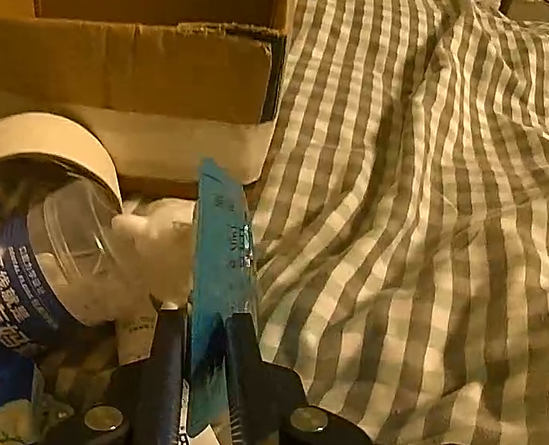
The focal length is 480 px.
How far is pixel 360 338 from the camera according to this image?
192 mm

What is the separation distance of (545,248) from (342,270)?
108mm

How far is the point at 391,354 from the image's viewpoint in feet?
0.60

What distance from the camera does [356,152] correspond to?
31.0 cm

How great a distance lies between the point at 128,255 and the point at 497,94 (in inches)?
14.02

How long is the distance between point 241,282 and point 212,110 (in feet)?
0.36

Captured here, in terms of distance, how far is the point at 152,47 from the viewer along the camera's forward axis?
0.636 feet

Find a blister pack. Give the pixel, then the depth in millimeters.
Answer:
(223,256), 135 millimeters

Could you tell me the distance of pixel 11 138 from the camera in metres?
0.19

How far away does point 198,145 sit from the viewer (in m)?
0.24

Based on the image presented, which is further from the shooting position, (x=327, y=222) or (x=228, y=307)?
(x=327, y=222)

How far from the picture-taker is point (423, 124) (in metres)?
0.31

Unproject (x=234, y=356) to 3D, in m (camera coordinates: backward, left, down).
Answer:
(-0.098, 0.008, 0.028)

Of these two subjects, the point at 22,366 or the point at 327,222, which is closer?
the point at 22,366

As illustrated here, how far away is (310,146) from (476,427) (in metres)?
0.21

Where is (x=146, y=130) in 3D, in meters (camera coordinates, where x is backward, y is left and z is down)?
(-0.228, 0.063, -0.046)

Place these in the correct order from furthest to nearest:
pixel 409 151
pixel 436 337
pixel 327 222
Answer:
pixel 409 151 > pixel 327 222 > pixel 436 337

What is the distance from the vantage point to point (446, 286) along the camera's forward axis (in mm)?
206
